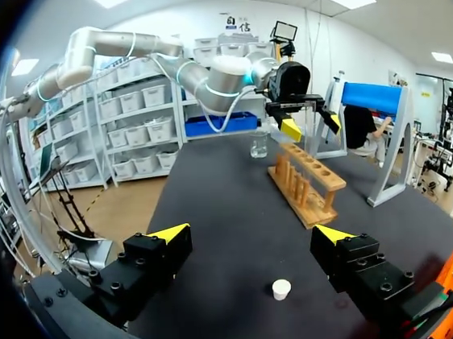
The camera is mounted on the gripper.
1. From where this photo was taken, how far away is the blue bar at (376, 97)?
30.3 centimetres
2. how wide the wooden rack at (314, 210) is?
10.4 centimetres
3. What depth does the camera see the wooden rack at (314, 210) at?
30.3 centimetres
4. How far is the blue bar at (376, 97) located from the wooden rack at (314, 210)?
30.8 centimetres
